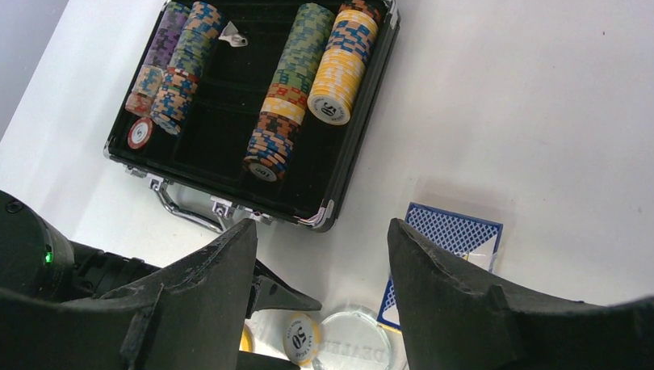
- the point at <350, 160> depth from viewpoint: 28.6 centimeters
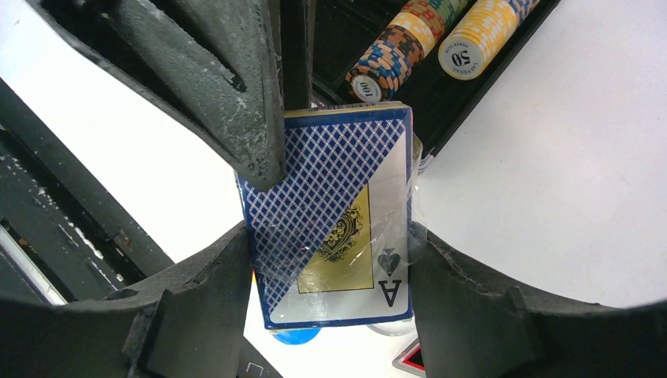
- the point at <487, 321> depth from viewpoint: 7.0 centimeters
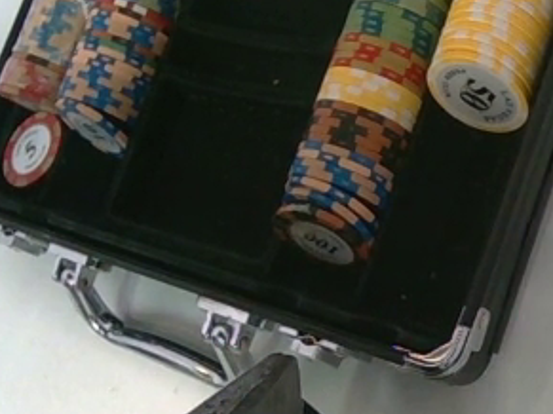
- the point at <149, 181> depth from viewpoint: 40.2 centimeters
